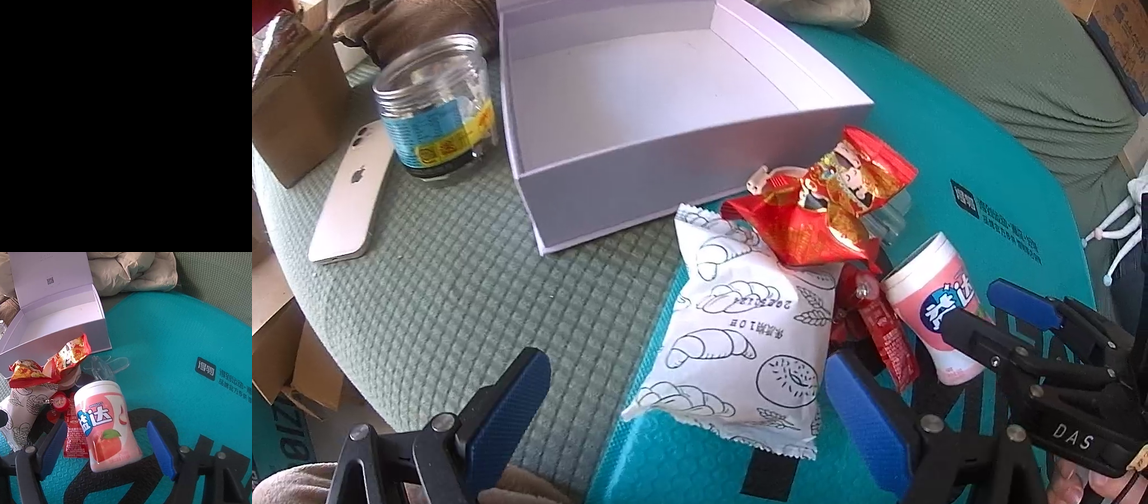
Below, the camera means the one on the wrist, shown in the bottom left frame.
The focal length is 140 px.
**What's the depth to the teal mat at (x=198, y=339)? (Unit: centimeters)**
I'd say 24.6 cm.

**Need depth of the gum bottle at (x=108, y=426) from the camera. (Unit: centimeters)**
The depth is 11.2 cm.

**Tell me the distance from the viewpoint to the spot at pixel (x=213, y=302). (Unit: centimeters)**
Roughly 36.9 cm.

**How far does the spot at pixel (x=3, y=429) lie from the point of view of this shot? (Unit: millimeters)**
The camera is 118 mm from the spot at pixel (x=3, y=429).

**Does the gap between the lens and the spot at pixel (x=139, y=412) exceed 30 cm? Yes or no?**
no

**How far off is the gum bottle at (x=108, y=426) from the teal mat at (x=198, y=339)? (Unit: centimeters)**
Approximately 24.0 cm.

